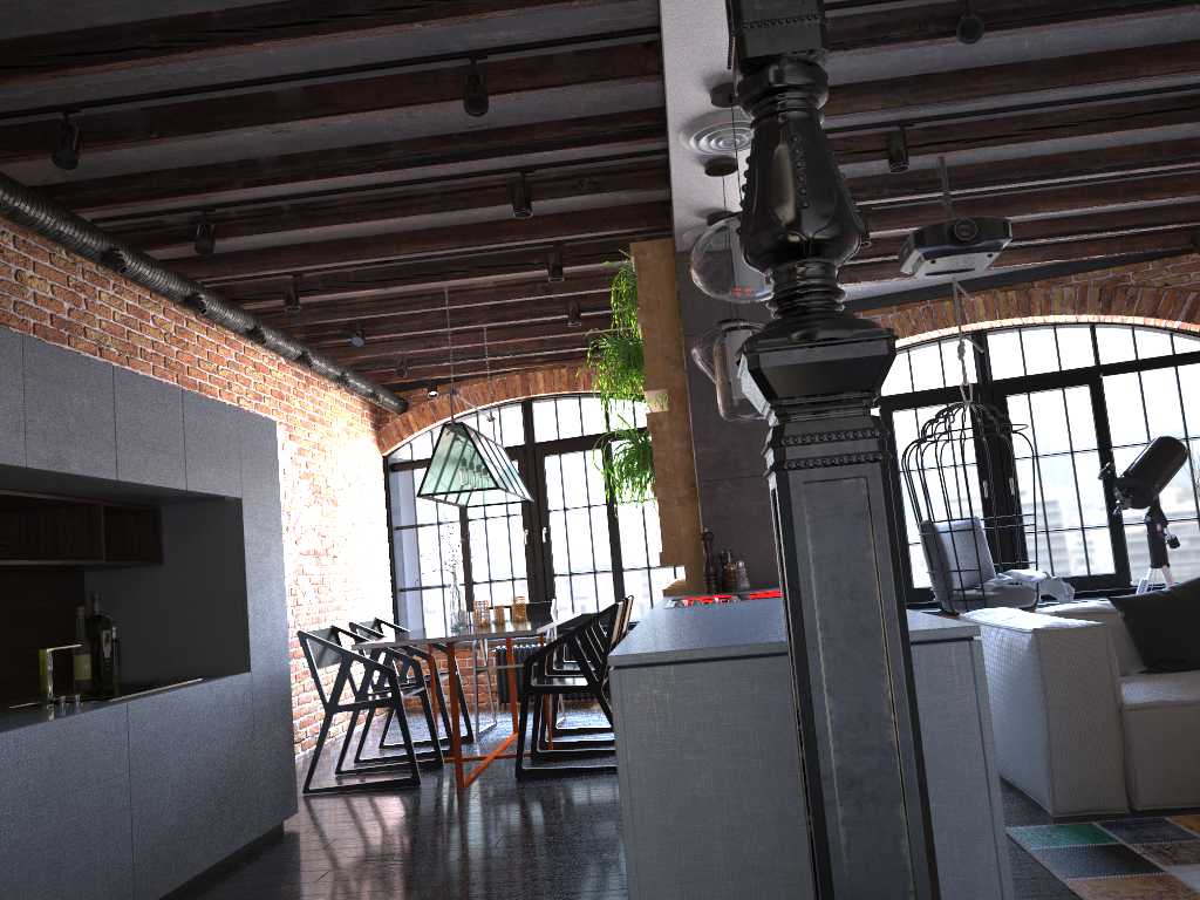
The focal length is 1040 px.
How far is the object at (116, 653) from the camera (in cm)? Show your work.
Endpoints: (114, 620), (117, 685)
Actual size ≈ 26.7 cm
Size in pixels = √((117 − 114)² + (685 − 620)²) = 65 px
Distance from the camera = focal length × actual size ÷ size in pixels = 1040 × 26.7 ÷ 65 = 427.2 cm
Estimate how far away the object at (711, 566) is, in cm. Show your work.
Endpoints: (707, 530), (712, 594)
Actual size ≈ 28.0 cm
Size in pixels = √((712 − 707)² + (594 − 530)²) = 64 px
Distance from the camera = focal length × actual size ÷ size in pixels = 1040 × 28.0 ÷ 64 = 455.0 cm
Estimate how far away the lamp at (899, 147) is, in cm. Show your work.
Endpoints: (895, 131), (899, 173)
Actual size ≈ 17.5 cm
Size in pixels = √((899 − 895)² + (173 − 131)²) = 42 px
Distance from the camera = focal length × actual size ÷ size in pixels = 1040 × 17.5 ÷ 42 = 433.3 cm
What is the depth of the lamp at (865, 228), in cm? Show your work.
Endpoints: (864, 210), (865, 248)
Actual size ≈ 19.8 cm
Size in pixels = √((865 − 864)² + (248 − 210)²) = 38 px
Distance from the camera = focal length × actual size ÷ size in pixels = 1040 × 19.8 ÷ 38 = 541.9 cm
